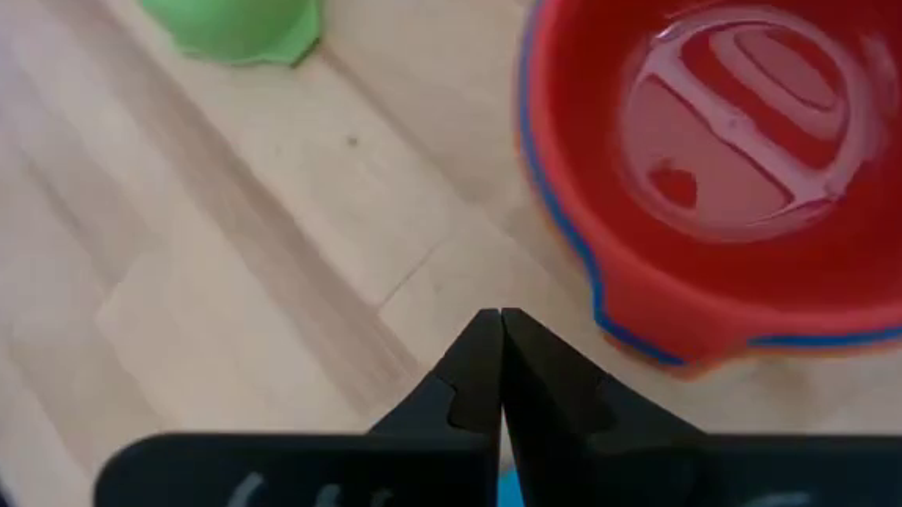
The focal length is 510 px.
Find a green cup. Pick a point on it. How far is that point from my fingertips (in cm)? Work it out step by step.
Where the fingertips would meet: pixel (496, 326), depth ≈ 10.9 cm
Green cup: pixel (236, 3), depth ≈ 14.2 cm
Ahead = object depth − fingertip depth = 14.2 − 10.9 = 3.3 cm
Right of the fingertips ≈ -7.0 cm
Down from the fingertips ≈ -8.5 cm
Straight-line distance = √(ahead² + right² + down²) = √(3.3² + (-7.0)² + (-8.5)²) = 11.5 cm
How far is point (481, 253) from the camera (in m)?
0.143
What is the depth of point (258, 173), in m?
0.166
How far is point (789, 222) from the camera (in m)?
0.114
